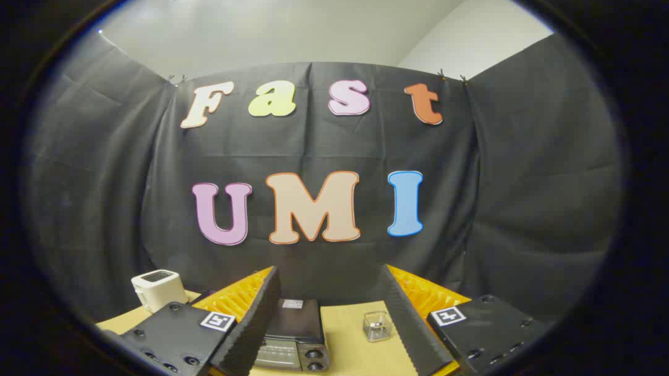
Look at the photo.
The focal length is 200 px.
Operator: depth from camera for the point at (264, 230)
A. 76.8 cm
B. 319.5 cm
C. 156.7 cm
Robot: A. 76.8 cm
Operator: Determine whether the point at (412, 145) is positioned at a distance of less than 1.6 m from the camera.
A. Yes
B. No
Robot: A. Yes
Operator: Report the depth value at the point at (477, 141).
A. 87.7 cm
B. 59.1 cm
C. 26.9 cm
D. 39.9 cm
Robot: A. 87.7 cm
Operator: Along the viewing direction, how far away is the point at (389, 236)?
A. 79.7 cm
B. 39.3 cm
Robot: A. 79.7 cm
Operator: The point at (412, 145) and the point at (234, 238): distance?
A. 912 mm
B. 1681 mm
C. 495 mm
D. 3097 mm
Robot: A. 912 mm
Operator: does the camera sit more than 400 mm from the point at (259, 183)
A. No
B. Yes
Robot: B. Yes
